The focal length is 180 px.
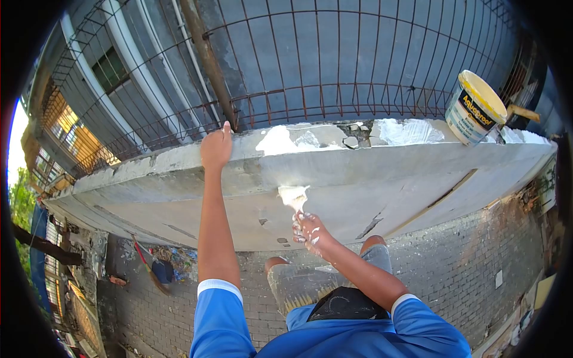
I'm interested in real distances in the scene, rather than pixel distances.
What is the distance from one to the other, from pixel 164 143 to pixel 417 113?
1.326 meters

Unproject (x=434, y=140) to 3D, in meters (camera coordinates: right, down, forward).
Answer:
(0.416, -0.112, 0.402)

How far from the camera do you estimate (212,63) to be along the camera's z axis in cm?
55.8

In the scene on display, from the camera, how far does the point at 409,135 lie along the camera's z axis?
422 mm

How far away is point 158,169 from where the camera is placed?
47.5 centimetres

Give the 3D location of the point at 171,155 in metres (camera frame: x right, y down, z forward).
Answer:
(-0.380, -0.077, 0.496)

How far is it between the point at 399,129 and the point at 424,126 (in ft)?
0.322

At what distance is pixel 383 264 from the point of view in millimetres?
551

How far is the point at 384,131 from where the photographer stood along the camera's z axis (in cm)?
43.9

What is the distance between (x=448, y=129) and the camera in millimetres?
411

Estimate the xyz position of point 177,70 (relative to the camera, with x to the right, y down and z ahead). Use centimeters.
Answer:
(-74.1, -71.5, 88.2)

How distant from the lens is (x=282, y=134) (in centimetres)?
47.8

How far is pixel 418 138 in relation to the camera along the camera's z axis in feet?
1.360

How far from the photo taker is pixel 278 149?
1.569 feet
